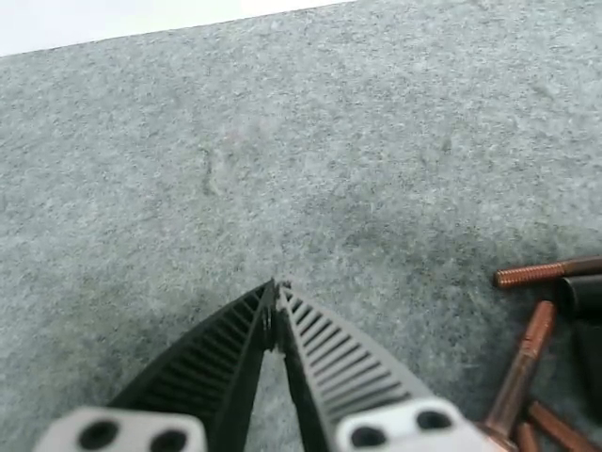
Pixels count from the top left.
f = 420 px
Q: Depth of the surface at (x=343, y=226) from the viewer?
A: 22.9 cm
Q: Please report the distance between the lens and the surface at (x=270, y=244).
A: 22.9 cm
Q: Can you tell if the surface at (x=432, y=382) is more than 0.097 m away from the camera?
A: yes
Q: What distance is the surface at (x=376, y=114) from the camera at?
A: 28.2 cm
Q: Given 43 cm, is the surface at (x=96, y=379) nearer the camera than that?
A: yes
